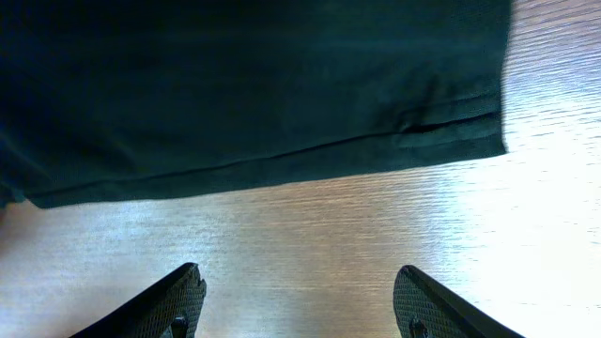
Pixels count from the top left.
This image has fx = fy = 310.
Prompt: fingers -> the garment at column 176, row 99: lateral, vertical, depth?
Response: Left 2.8 inches, up 1.4 inches and forward 4.1 inches

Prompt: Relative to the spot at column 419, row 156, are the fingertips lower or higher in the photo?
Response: Lower

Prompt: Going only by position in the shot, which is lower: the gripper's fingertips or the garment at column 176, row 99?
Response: The gripper's fingertips

